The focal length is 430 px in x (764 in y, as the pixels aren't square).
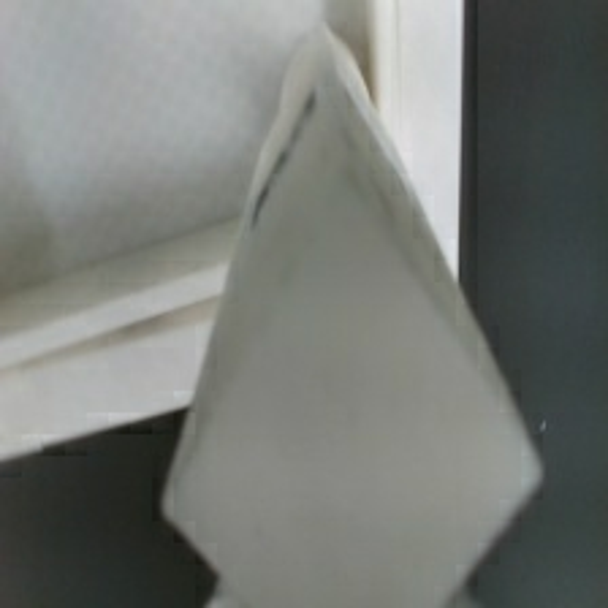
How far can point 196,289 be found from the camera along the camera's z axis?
0.163 m

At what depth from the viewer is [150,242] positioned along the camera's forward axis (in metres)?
0.182

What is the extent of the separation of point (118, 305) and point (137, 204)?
2.7 cm

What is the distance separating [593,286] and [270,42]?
0.530 ft

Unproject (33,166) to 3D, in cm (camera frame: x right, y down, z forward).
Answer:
(-11.0, -3.0, 17.2)

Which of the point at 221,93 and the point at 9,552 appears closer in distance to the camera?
the point at 221,93

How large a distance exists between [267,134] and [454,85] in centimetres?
7.1

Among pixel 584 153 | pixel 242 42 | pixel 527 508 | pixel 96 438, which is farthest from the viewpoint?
pixel 527 508

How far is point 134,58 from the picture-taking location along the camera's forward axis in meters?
0.163

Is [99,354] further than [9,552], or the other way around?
[9,552]

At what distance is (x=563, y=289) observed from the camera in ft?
0.661

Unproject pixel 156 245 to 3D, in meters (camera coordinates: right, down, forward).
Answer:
(-0.065, -0.013, 0.182)

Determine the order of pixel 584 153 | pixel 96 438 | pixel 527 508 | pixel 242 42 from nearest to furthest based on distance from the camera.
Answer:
pixel 242 42 → pixel 584 153 → pixel 96 438 → pixel 527 508

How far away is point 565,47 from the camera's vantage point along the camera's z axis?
17.1 cm

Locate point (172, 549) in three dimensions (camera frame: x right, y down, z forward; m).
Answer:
(-0.073, 0.076, 0.232)

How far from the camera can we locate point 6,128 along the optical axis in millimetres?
168

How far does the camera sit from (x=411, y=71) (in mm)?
143

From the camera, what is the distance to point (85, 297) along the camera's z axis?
0.559 ft

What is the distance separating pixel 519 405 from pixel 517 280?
0.042 metres

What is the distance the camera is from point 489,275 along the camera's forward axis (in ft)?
0.648

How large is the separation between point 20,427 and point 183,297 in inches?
2.99

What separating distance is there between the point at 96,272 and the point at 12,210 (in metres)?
0.036

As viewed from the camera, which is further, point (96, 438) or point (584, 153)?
point (96, 438)
